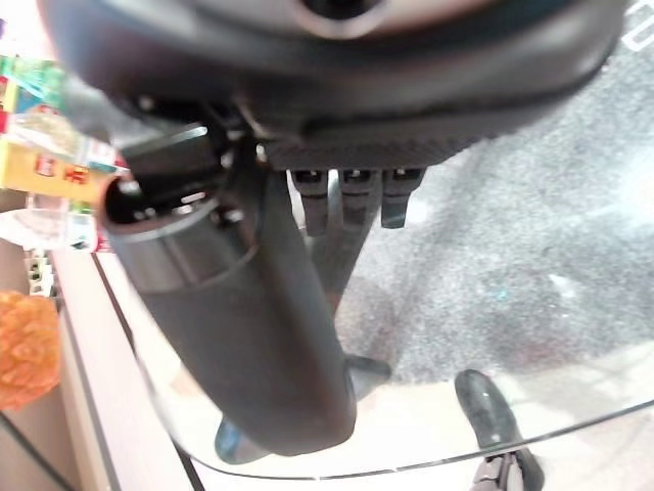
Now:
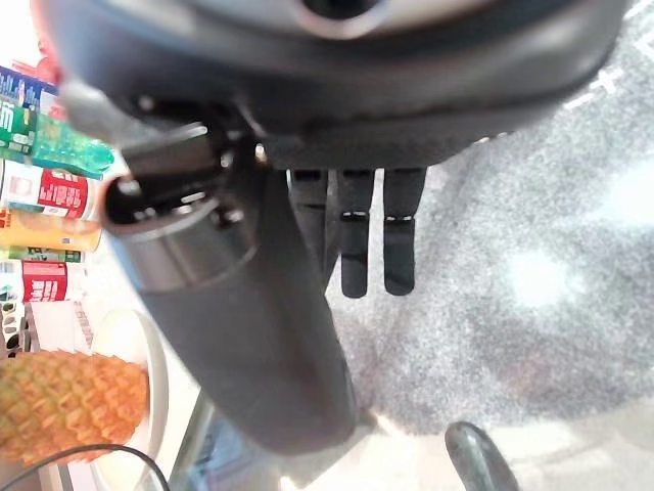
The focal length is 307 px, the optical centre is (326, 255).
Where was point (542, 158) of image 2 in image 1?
[556, 137]
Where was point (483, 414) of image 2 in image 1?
[489, 363]
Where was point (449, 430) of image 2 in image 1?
[458, 376]
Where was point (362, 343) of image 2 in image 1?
[381, 305]
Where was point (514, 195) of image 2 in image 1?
[529, 171]
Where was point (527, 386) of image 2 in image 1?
[530, 337]
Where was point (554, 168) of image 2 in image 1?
[567, 146]
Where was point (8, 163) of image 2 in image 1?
hidden
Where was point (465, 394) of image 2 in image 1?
[474, 346]
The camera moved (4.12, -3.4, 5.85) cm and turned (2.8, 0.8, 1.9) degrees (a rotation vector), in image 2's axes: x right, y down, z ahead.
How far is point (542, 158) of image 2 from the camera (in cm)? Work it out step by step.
Same point in image 1: (556, 137)
Lens distortion: small
With the camera's turn undone = (556, 137) rotated by (-2.8, -0.8, -1.9) degrees = (542, 148)
Disparity in y = 148 − 158 = -10 px
Pixels from centre = 148 − 255 = -107 px
Depth = (focal length × move down − pixels from centre × move ahead) ÷ disparity = (307 × (-3.4) − (-107) × 5.85) ÷ (-10) = (-1043.8 − (-625.95)) ÷ (-10) = -417.85 ÷ (-10) = 41.8 cm
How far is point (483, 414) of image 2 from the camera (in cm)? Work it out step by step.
Same point in image 1: (489, 363)
Lens distortion: small
With the camera's turn undone = (489, 363) rotated by (-2.8, -0.8, -1.9) degrees = (490, 374)
Disparity in y = 374 − 414 = -40 px
Pixels from centre = 374 − 255 = 119 px
Depth = (focal length × move down − pixels from centre × move ahead) ÷ disparity = (307 × (-3.4) − 119 × 5.85) ÷ (-40) = (-1043.8 − 696.15) ÷ (-40) = -1739.95 ÷ (-40) = 43.5 cm
